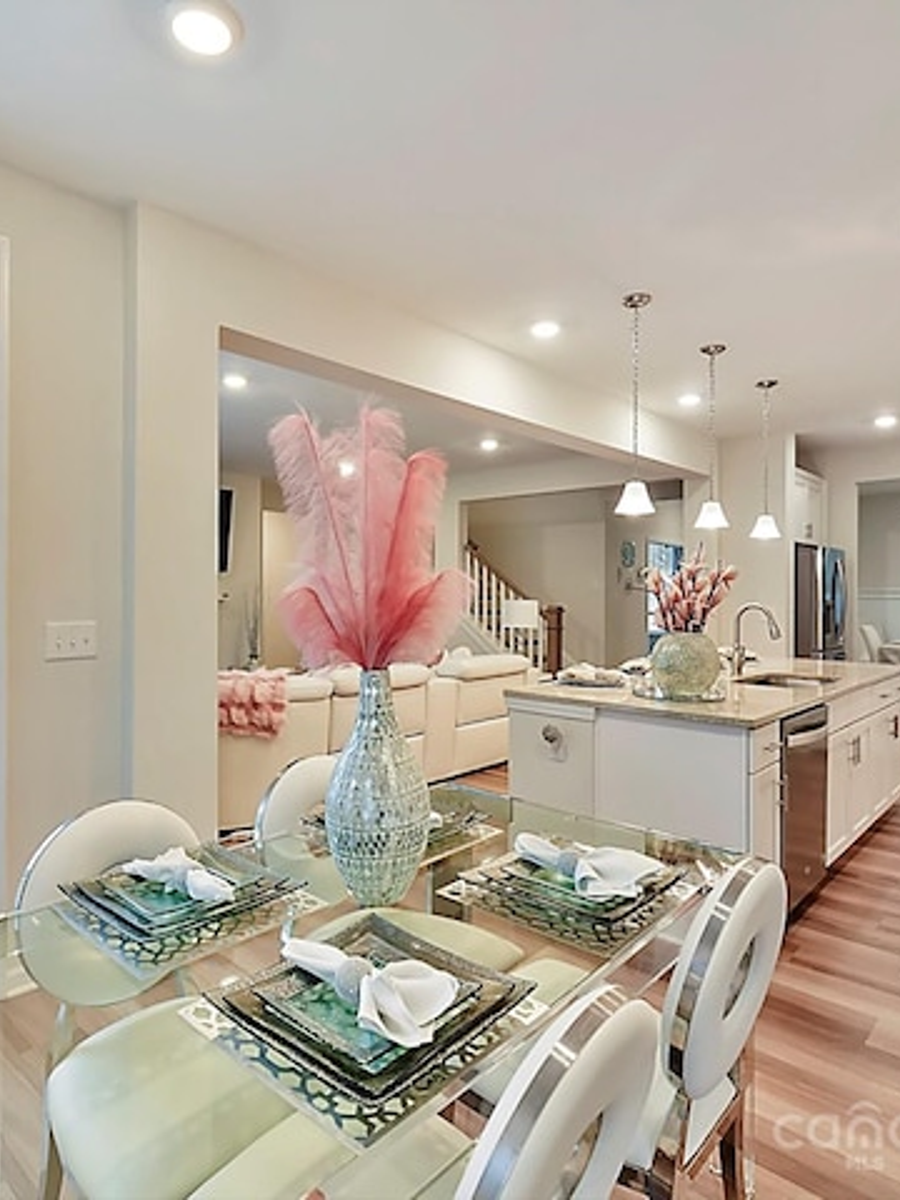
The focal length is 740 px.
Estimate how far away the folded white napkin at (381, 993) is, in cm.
104.4
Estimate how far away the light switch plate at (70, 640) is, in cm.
248.6
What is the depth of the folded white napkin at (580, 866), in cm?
156.2
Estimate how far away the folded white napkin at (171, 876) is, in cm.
147.9
